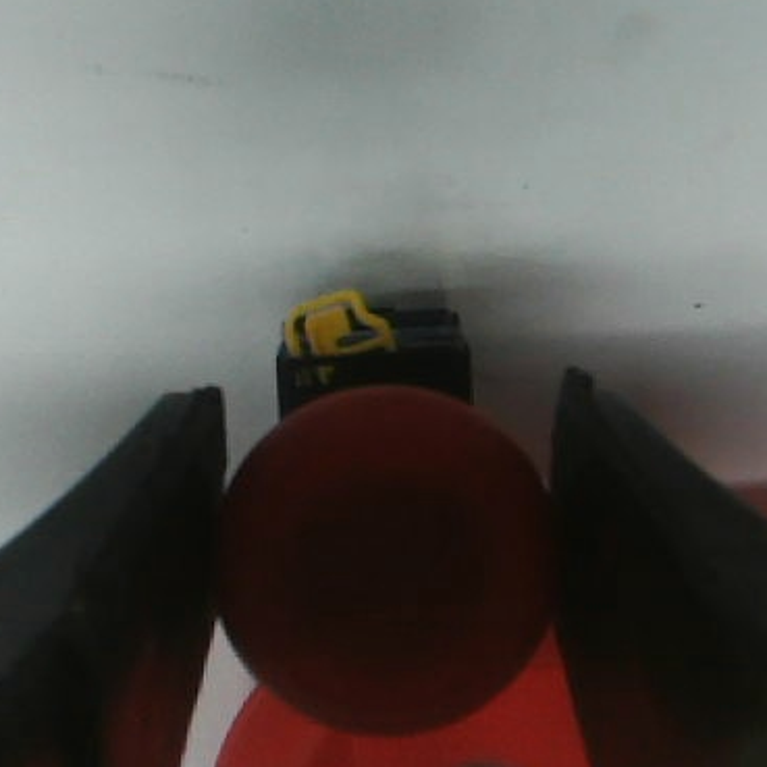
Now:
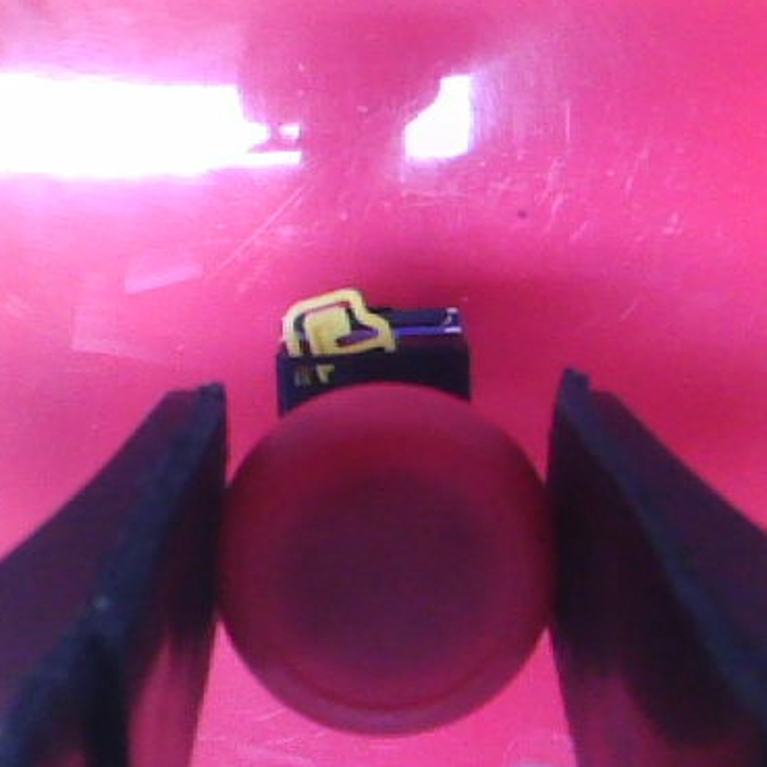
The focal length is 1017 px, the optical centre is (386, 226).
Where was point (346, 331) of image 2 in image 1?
moved
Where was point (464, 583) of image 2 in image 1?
moved
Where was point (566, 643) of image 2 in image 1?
on the gripper
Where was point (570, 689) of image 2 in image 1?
on the gripper
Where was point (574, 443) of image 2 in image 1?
on the gripper
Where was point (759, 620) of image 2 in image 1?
on the gripper
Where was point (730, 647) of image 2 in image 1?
on the gripper
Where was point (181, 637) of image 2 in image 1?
on the gripper
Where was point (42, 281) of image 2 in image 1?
out of view
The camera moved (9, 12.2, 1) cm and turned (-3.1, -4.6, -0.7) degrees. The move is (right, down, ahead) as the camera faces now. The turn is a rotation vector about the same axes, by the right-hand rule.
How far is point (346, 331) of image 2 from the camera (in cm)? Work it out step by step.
In image 1: it moved, so can't triangulate
Depth by eye ≈ 14.5 cm
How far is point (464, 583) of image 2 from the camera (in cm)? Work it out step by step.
In image 1: it moved, so can't triangulate
Depth by eye ≈ 10.8 cm
